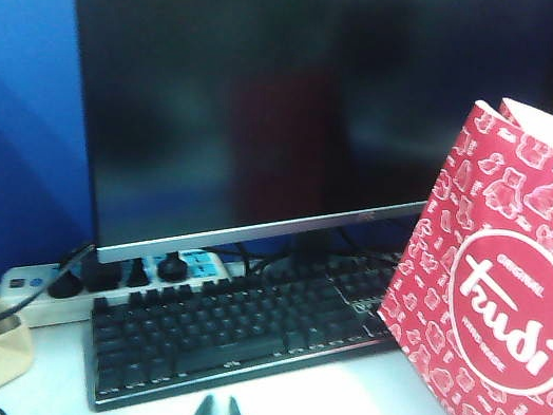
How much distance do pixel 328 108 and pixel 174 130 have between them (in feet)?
0.541

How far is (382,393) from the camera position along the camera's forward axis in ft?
1.639

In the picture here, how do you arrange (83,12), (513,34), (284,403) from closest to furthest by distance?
(83,12), (284,403), (513,34)

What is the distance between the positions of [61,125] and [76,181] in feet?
0.243

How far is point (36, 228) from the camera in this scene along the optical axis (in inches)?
24.59

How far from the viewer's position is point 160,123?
0.428 meters

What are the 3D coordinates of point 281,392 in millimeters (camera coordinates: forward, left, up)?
(490, -5, -189)

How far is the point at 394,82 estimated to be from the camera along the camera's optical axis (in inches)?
20.79

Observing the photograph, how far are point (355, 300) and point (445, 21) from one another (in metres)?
0.332

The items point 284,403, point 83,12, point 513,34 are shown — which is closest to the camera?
point 83,12

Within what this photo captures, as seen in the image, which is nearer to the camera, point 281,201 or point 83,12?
point 83,12

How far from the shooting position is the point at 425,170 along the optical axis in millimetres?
600

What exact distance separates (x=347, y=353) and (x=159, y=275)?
25.2cm

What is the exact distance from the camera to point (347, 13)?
47.1cm

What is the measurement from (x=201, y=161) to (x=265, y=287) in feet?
0.661

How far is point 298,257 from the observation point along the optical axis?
664 millimetres

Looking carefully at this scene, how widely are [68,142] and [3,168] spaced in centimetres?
8.2

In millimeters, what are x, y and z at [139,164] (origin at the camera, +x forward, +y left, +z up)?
(433, 124, 39)

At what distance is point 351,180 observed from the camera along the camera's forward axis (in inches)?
21.72

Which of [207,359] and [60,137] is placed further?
[60,137]

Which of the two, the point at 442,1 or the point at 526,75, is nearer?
the point at 442,1

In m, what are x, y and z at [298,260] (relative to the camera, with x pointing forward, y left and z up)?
(0.664, -0.030, -0.073)

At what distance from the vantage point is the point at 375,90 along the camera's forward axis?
520 mm
